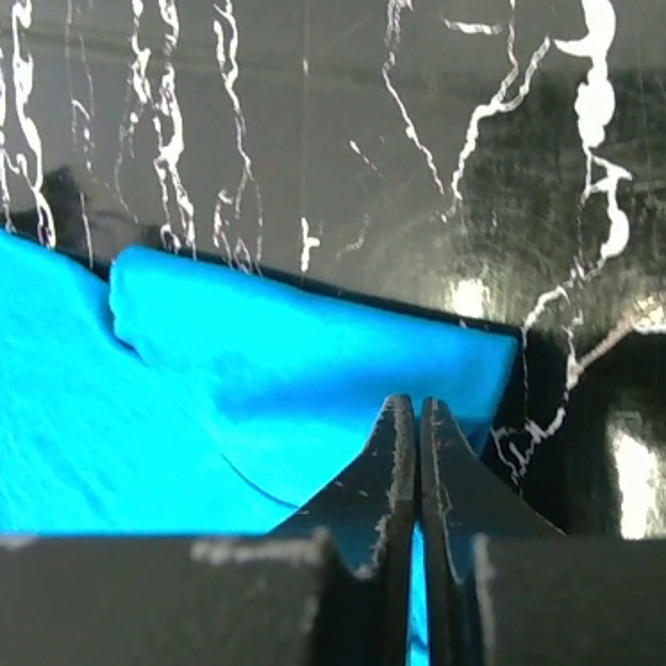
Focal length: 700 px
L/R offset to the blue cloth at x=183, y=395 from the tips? 8.8 cm to the left, approximately.
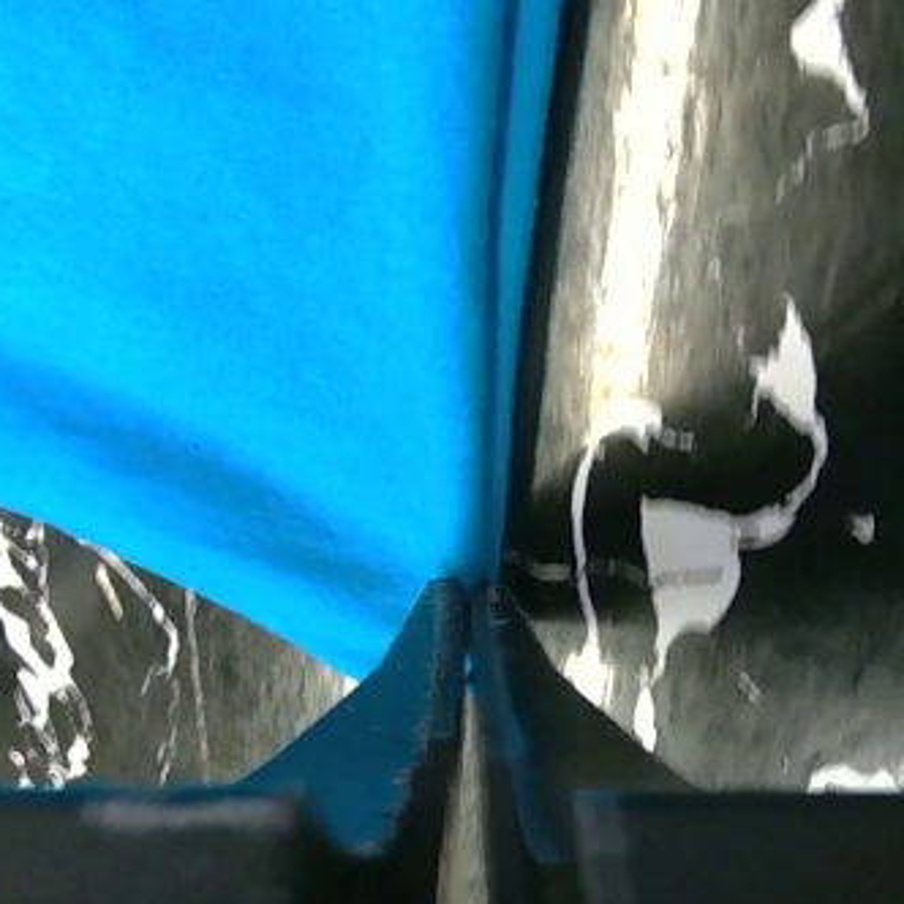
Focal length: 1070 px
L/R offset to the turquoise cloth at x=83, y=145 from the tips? 5.4 cm to the left, approximately.
